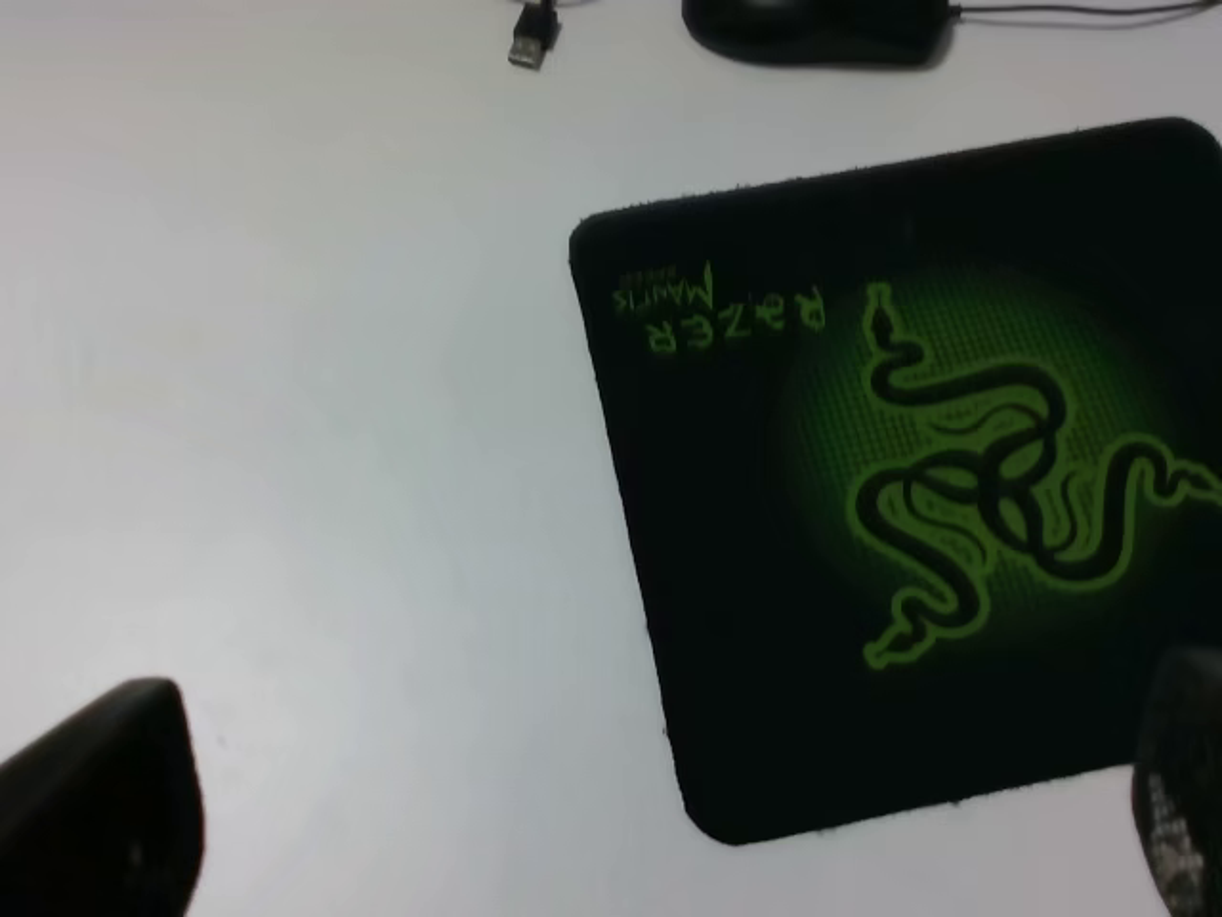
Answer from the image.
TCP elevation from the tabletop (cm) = 27.1
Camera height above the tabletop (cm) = 39.7
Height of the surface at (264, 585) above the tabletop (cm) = 0.0
